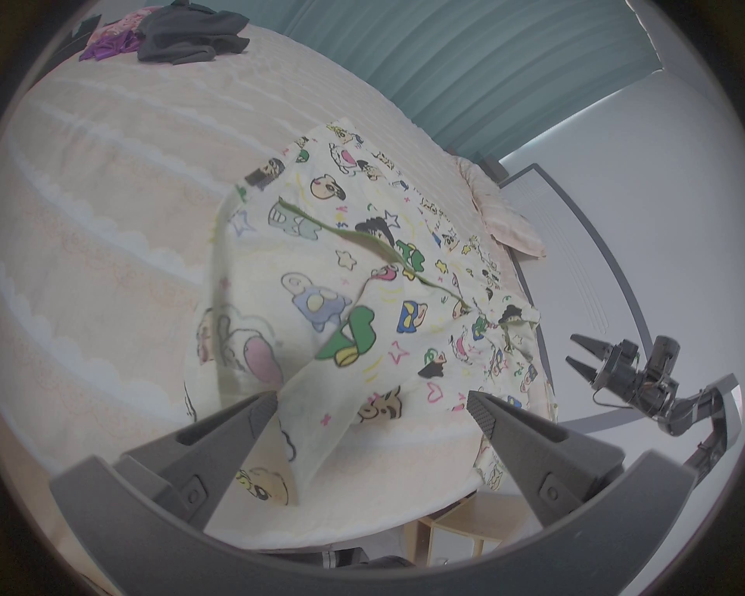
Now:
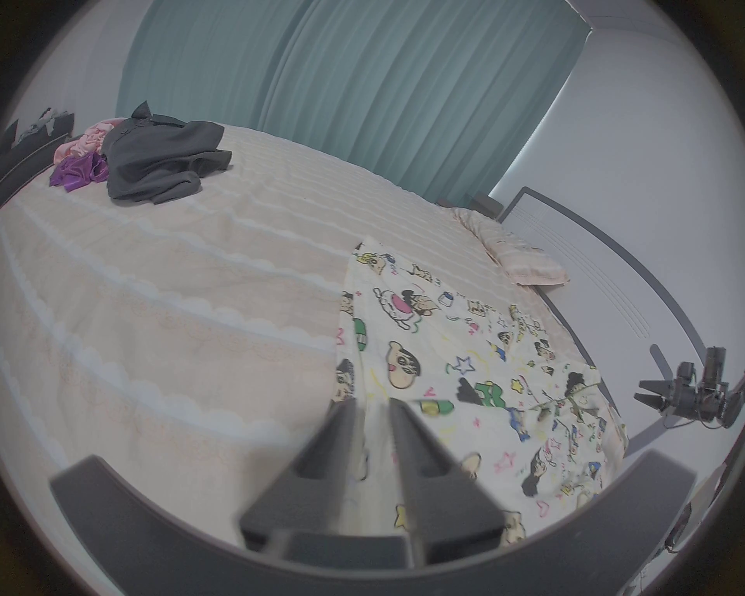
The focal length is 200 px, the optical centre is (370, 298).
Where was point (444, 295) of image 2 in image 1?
[400, 182]
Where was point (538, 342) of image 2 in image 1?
[487, 272]
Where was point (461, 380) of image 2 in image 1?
[378, 218]
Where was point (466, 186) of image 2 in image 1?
[479, 146]
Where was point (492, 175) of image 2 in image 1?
[508, 144]
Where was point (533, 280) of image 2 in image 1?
[509, 241]
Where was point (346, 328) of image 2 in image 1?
[292, 151]
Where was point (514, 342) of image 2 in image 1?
[458, 249]
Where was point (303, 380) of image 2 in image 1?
[241, 159]
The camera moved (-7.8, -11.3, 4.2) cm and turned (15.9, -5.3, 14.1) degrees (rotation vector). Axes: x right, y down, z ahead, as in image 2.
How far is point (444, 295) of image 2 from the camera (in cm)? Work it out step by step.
Match in image 1: (400, 182)
Lens distortion: too large to triangulate
Depth ≈ 31.7 cm
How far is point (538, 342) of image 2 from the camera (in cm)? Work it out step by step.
Match in image 1: (487, 272)
Lens distortion: too large to triangulate
Depth ≈ 36.5 cm
